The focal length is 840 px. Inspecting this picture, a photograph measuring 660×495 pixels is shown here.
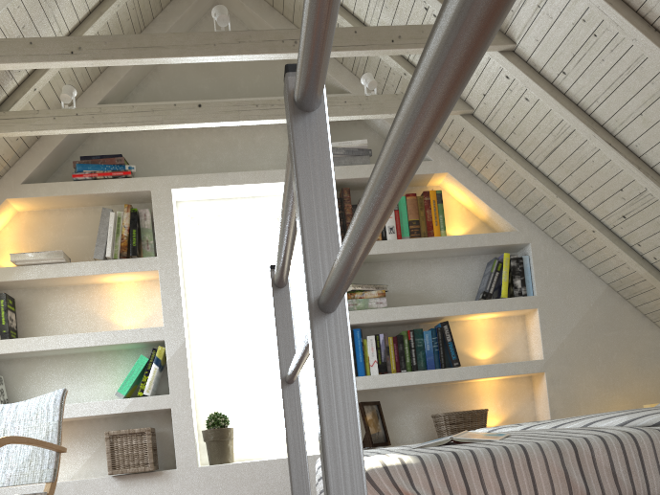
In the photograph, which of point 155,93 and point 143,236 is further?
point 155,93

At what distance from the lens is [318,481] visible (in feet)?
10.6

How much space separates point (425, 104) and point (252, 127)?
4242 millimetres

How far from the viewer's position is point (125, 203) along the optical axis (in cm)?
430

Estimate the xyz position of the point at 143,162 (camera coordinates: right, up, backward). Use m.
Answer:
(-0.92, 0.41, -4.37)

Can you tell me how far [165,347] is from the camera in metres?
4.17

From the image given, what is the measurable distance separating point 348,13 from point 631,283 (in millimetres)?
1812

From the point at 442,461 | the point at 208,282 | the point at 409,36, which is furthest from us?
the point at 208,282

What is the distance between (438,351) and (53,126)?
1987 mm

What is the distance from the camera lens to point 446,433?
3984mm

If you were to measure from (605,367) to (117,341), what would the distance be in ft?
7.82

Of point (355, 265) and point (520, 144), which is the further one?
point (520, 144)

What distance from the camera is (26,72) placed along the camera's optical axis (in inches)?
144

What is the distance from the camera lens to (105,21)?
3.85 m

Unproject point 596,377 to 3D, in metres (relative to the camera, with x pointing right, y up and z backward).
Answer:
(1.33, -0.64, -4.11)

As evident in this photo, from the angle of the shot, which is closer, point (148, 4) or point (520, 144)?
point (520, 144)

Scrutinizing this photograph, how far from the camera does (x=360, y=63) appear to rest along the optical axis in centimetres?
422

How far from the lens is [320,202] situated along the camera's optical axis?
0.70 meters

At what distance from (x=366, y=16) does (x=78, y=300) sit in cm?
189

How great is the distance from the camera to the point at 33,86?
3702mm

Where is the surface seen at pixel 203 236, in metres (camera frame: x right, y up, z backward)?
(-0.65, 0.05, -4.42)

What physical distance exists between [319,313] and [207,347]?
367 centimetres

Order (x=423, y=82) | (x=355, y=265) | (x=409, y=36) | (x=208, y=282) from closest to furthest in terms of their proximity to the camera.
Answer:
1. (x=423, y=82)
2. (x=355, y=265)
3. (x=409, y=36)
4. (x=208, y=282)
